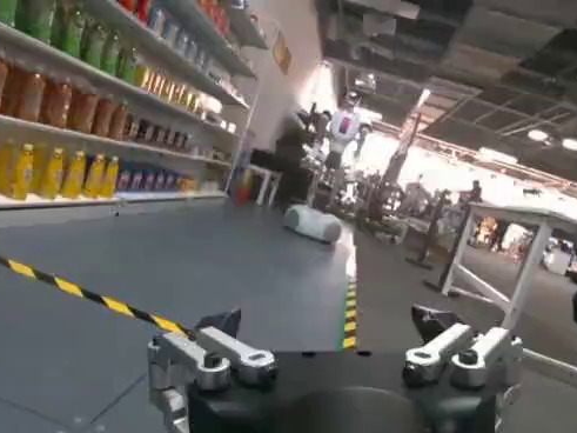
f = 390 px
What's the range from the camera to the spot at column 35, row 393 (feet)? Tell me briefly. -> About 2.6 ft.
Which sits closer to the camera, the spot at column 79, row 339 or the spot at column 33, row 31, in this frame? Answer in a sentence. -> Pretty sure it's the spot at column 79, row 339.
what depth is the spot at column 100, row 120 at
[feet] Answer in a sentence. -> The spot at column 100, row 120 sits about 7.1 ft away.
Estimate the camera's range to the spot at column 208, row 265. [feet] Answer in a sentence. -> I'd estimate 6.9 ft.
Can you tell how far the spot at column 273, row 274 is from the camera (feet)? Tell me briefly. -> Estimated at 7.5 ft.
